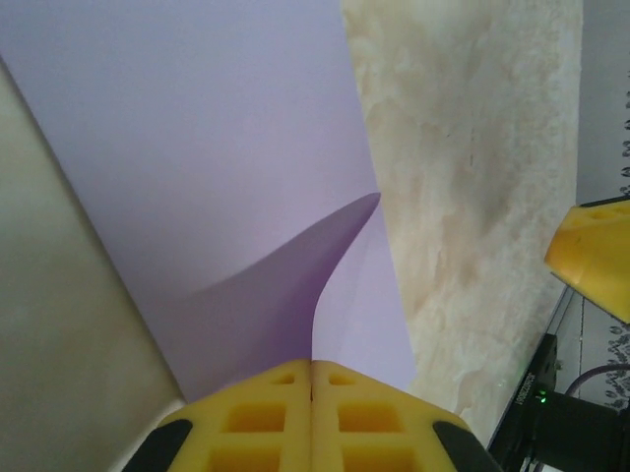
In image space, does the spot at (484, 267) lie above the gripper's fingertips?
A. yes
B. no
A.

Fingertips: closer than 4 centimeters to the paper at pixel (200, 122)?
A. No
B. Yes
A.

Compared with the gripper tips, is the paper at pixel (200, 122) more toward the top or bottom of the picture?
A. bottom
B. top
B.

